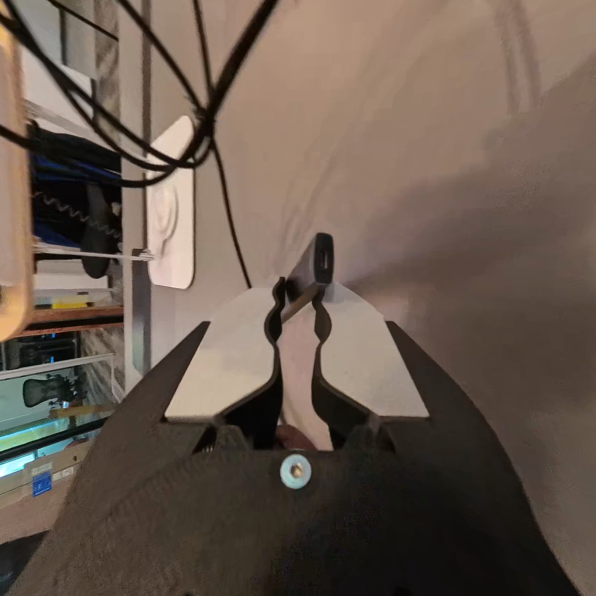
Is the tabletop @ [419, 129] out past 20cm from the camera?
no

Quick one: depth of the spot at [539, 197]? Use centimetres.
11.1cm or so.

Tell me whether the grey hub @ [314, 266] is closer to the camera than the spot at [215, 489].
no

